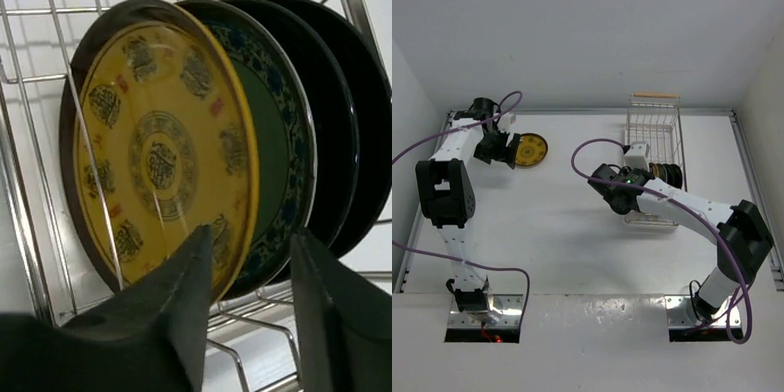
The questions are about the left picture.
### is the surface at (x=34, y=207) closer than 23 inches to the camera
yes

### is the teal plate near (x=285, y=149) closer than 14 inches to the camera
yes

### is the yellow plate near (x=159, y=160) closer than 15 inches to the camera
yes

